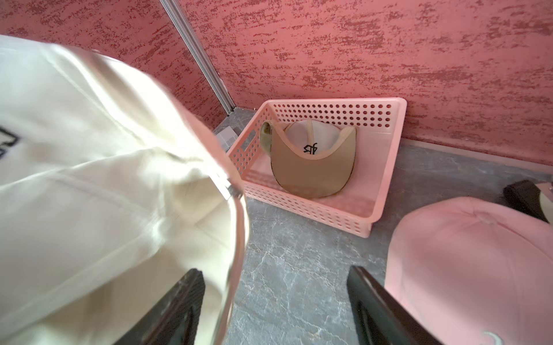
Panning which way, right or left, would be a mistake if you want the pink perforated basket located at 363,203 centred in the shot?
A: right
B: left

B

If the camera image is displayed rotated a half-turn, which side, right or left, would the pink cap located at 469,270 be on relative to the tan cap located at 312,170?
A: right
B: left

B

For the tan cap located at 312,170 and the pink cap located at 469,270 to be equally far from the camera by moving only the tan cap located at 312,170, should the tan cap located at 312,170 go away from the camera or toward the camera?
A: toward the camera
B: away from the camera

A

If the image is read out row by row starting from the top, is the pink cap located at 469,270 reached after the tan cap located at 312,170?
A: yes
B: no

A

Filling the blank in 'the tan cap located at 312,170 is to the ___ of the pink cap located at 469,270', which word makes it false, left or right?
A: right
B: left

A

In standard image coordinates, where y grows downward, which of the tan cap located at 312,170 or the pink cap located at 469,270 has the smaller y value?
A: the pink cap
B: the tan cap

B

